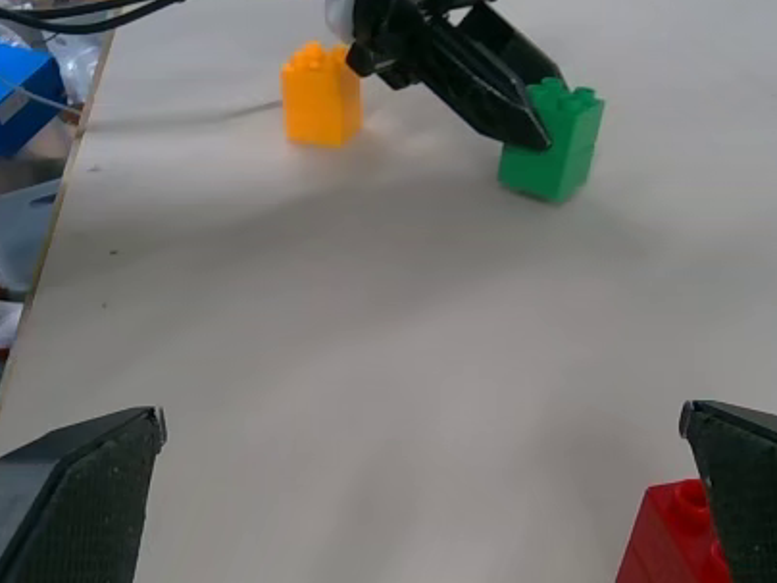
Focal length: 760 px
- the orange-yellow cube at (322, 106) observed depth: 0.361 m
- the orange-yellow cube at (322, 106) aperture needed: 0.036 m
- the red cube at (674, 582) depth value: 0.157 m
